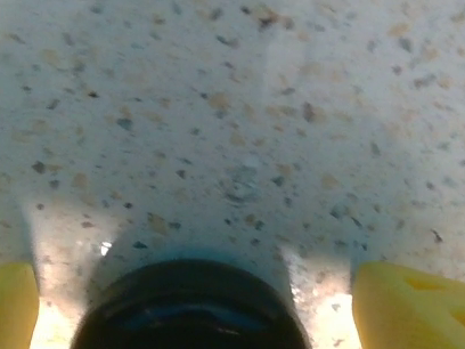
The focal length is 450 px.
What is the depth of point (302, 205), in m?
0.091
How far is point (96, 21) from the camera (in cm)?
8.1
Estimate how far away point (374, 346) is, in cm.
8.4
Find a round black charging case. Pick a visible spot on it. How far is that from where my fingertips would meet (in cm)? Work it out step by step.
Where the fingertips would meet: pixel (194, 284), depth ≈ 9.3 cm
Round black charging case: pixel (188, 332), depth ≈ 7.7 cm
Ahead = object depth - fingertip depth = 7.7 - 9.3 = -1.6 cm
Right of the fingertips ≈ -0.1 cm
Down from the fingertips ≈ 0.2 cm
Total distance = sqrt(ahead^2 + right^2 + down^2) = sqrt((-1.6)^2 + (-0.1)^2 + 0.2^2) = 1.6 cm
